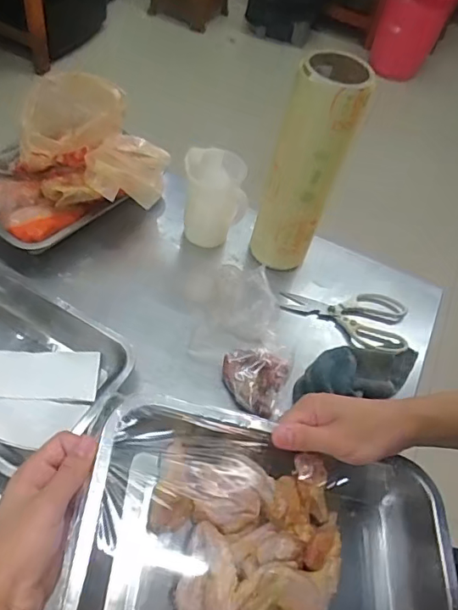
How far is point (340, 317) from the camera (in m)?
0.791
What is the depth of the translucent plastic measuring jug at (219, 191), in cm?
83.0
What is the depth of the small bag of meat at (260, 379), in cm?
69.7
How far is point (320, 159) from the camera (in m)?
0.705
